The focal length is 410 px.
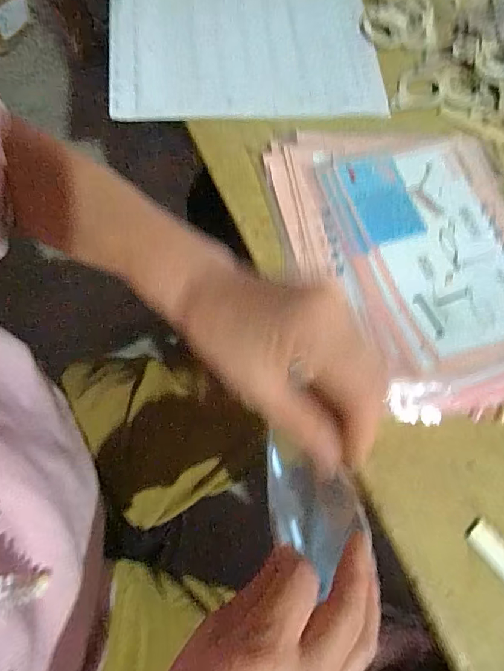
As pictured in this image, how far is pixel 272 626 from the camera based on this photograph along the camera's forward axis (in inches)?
7.93

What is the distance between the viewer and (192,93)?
16.22 inches

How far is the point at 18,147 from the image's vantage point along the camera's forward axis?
0.904 ft

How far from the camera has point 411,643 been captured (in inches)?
31.19

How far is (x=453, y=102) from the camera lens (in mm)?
431

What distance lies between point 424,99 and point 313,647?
0.48 meters

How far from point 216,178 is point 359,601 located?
34.4 cm

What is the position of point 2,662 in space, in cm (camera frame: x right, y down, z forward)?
(-13.9, 18.0, 22.8)

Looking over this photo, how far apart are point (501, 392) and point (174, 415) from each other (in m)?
0.29

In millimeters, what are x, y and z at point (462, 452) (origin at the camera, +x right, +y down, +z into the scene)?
(161, 89, 329)

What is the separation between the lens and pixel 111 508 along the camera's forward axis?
38.6 centimetres

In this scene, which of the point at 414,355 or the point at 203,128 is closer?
the point at 414,355

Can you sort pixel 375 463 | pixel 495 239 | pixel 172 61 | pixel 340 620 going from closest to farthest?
pixel 340 620 < pixel 375 463 < pixel 495 239 < pixel 172 61

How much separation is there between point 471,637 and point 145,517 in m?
0.31

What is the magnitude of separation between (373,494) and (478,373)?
0.398ft

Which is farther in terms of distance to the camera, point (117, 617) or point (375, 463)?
point (117, 617)

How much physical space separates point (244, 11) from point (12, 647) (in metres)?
0.59

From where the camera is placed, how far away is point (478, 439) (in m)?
0.33

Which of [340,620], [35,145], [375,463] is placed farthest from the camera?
[375,463]

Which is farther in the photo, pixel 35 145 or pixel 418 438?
pixel 418 438

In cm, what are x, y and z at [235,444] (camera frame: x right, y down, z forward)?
(-1.8, 10.7, 41.6)

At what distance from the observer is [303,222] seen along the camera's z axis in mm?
375

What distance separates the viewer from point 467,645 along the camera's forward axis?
0.29 meters
